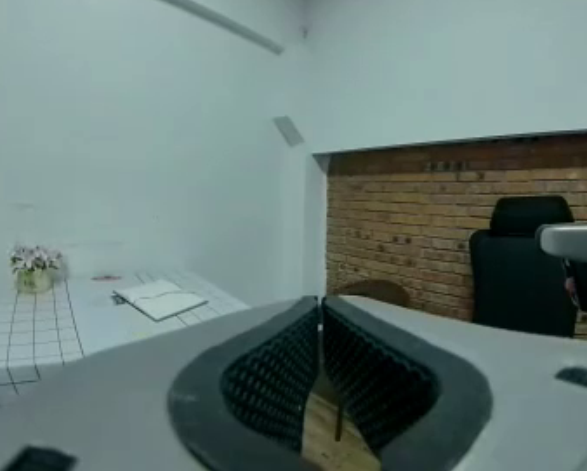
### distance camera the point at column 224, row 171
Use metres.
roughly 1.431m

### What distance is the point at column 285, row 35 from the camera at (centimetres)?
roughly 147.4cm

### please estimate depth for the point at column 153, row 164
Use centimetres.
roughly 115.8cm

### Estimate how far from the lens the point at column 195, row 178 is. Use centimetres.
roughly 132.1cm

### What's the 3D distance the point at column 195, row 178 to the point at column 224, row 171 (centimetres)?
roughly 18.1cm

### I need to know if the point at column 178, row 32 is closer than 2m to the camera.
yes

